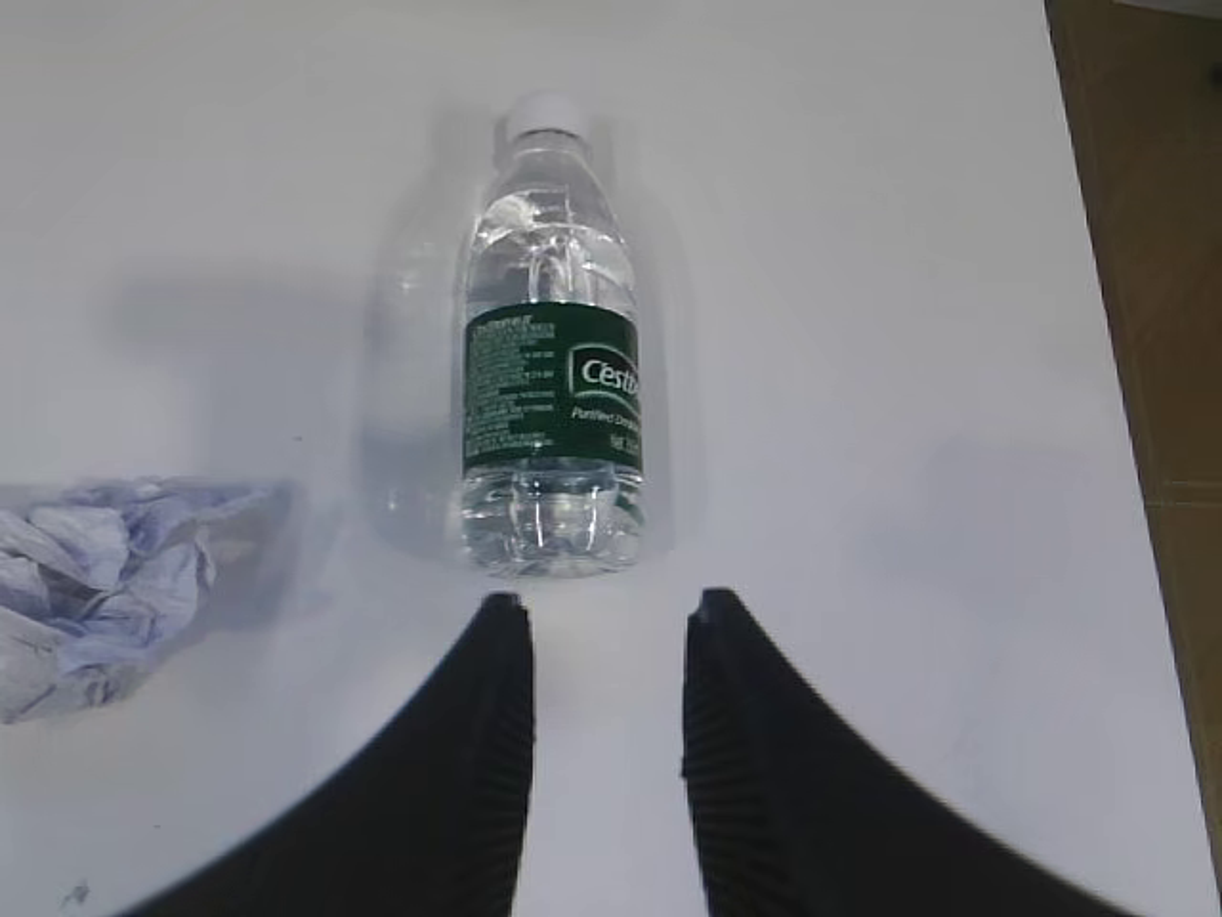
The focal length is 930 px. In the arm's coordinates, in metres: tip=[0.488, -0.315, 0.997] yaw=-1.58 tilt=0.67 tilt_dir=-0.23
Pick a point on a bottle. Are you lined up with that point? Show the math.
Bottle: pixel (554, 478)
Spot straight below the gripper: (487, 632)
Gap right in the picture ≈ 0.016 m
Gap up in the picture ≈ 0.046 m
Picture right, in the arm's axes = (cos(yaw), sin(yaw)) = (cos(-1.58), sin(-1.58)) = (-0.009, -1.000)
Picture up, in the arm's axes = (-sin(yaw), cos(yaw)) = (1.000, -0.009)
Move = gap right × picture right + gap up × picture up = 0.016 × (-0.009, -1.000) + 0.046 × (1.000, -0.009) = (0.046, -0.016) m
Target = tip + move = (0.488, -0.315) + (0.046, -0.016) = (0.534, -0.331) m
Distance to move = √(0.046² + (-0.016)²) = 0.049 m
Lined up (within 0.02 m)? 0.049 ≥ 0.02, so no
